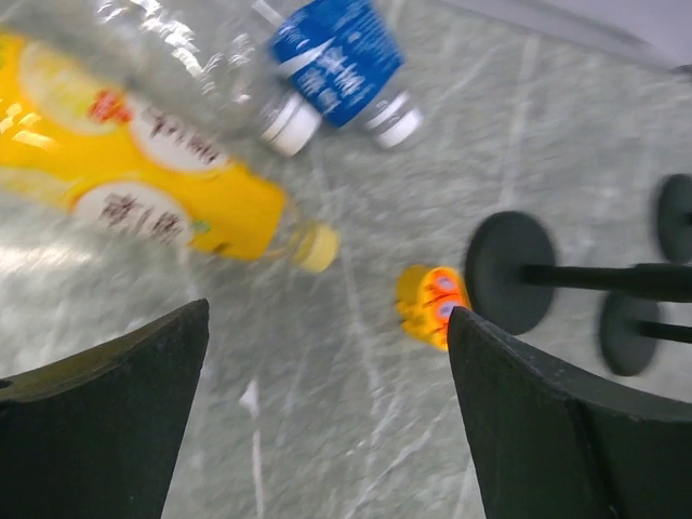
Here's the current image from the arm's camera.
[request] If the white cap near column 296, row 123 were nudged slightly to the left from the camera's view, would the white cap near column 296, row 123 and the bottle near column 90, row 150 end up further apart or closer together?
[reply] Closer together.
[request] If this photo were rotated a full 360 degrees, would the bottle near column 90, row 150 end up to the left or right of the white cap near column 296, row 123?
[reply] Left.
